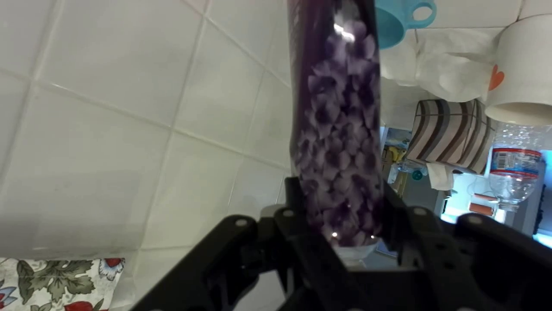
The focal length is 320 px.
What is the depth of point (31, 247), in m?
0.21
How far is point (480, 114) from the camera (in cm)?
57.3
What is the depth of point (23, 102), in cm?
19.5
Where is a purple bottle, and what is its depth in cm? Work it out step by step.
Location: (334, 51)
Opposite edges: (292, 130), (379, 128)
Size in pixels = sqrt((379 - 292)**2 + (130 - 128)**2) = 87 px
Real size ~ 3.9 cm
Depth = focal length * real size / size in pixels = 320 * 3.9 / 87 = 14.3 cm
